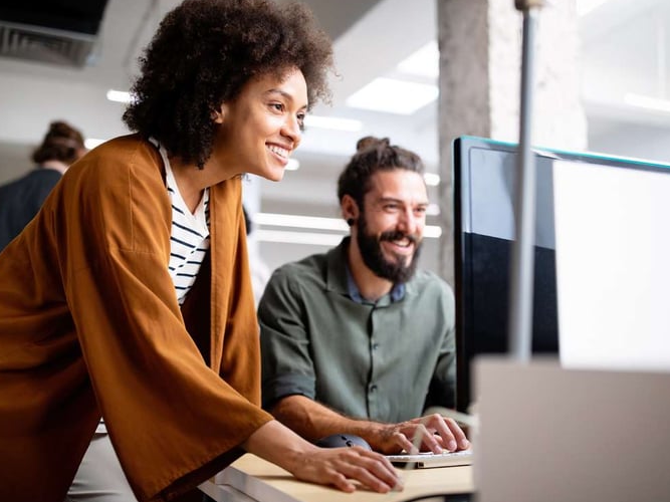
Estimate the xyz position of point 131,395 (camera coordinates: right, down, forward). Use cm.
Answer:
(-31, 22, 110)

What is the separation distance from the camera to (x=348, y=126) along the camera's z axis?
7.45 meters

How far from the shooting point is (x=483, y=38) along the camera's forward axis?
3047 mm

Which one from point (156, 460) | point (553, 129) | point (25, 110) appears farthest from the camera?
point (25, 110)

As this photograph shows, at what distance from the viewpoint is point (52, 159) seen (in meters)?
3.32

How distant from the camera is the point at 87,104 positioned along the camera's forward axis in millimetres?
7574

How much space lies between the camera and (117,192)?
1197 millimetres

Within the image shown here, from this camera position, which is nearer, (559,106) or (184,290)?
(184,290)

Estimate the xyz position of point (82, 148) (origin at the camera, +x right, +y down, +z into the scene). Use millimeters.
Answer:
(-1197, -489, 3455)

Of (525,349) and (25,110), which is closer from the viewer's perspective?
(525,349)

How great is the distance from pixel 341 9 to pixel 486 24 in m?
2.24

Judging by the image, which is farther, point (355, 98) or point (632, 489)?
point (355, 98)

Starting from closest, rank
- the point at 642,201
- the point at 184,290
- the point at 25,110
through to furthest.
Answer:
1. the point at 642,201
2. the point at 184,290
3. the point at 25,110

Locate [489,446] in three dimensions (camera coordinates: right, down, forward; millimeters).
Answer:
(120, 151, 564)

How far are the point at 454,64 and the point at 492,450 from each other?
2.85 metres

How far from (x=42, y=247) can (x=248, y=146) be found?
1.44 feet

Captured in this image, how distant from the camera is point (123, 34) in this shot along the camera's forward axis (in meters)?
6.07

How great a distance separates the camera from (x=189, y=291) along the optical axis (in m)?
1.49

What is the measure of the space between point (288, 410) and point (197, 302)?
322 millimetres

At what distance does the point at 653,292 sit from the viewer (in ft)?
2.58

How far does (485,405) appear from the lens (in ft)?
1.85

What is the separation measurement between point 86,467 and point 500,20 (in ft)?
8.09

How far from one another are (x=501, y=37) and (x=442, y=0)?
0.50 metres
